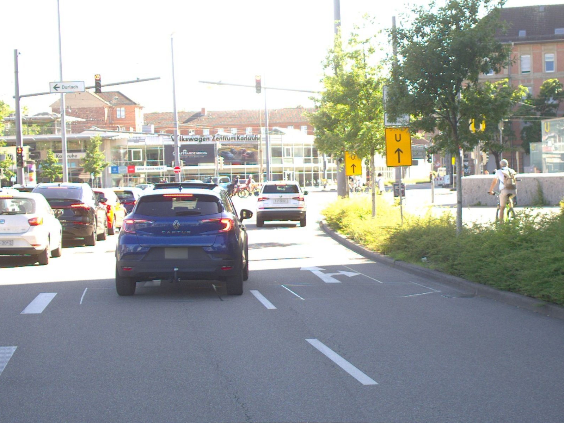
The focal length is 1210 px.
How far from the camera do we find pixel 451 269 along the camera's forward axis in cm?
2025

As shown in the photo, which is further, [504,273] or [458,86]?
[458,86]

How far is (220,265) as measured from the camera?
1628 cm

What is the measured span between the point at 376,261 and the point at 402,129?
4.49 meters

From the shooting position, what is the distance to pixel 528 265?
49.0 feet

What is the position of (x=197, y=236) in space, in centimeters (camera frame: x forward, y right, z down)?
(1635, -115, 34)

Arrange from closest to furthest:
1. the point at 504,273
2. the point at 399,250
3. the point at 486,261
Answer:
the point at 504,273
the point at 486,261
the point at 399,250

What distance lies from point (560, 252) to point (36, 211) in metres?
12.3

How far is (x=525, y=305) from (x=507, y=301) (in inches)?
27.7

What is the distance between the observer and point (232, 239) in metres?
16.4

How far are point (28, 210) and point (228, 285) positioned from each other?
8295 mm

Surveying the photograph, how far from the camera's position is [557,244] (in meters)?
15.4

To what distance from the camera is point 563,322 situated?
13.4 meters

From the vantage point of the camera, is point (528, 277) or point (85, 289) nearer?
point (528, 277)

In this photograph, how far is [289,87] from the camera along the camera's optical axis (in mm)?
52644

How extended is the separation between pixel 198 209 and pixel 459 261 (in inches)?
201

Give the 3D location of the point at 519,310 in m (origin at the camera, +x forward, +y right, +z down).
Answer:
(14.70, 2.89, 1.20)

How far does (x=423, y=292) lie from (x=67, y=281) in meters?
6.01

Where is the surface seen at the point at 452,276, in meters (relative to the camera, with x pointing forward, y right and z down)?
(19.01, 2.69, 1.02)

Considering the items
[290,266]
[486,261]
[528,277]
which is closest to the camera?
[528,277]

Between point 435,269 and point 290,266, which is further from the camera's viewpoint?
point 290,266

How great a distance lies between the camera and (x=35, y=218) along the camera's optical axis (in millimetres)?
23553

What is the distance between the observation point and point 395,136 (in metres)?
27.3
